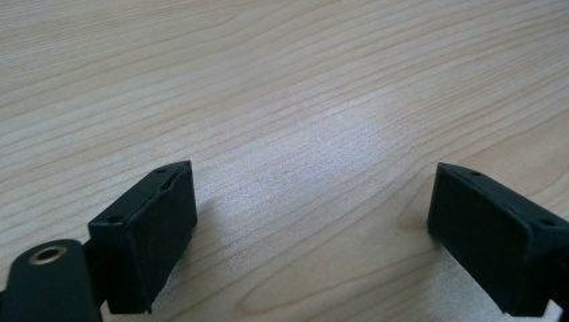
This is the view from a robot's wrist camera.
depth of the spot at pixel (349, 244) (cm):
10.0
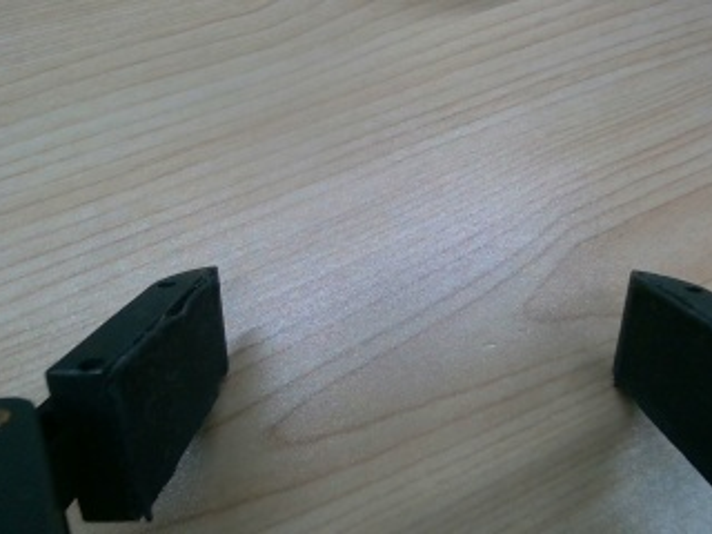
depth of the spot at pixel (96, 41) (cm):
15.3
